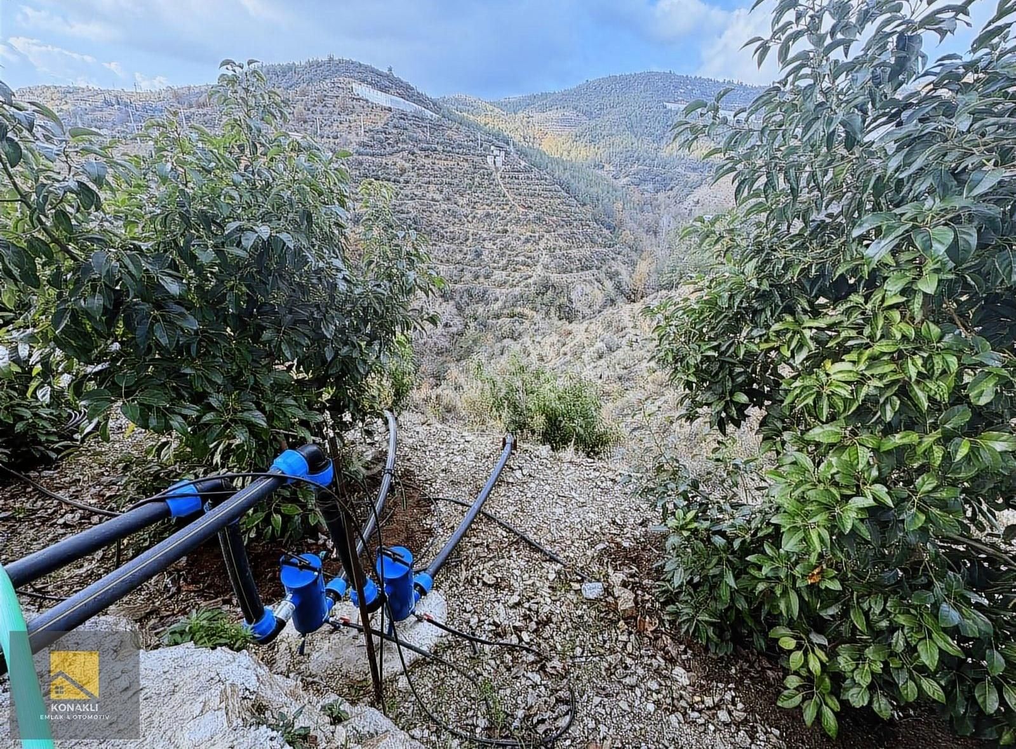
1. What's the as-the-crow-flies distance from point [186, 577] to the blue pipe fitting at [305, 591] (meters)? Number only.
1.241
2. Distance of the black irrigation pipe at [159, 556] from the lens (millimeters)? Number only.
1179
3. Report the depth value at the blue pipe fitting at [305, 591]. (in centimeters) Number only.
183.0
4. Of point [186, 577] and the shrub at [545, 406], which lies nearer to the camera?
point [186, 577]
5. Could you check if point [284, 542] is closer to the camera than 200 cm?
no
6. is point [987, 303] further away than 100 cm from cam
yes
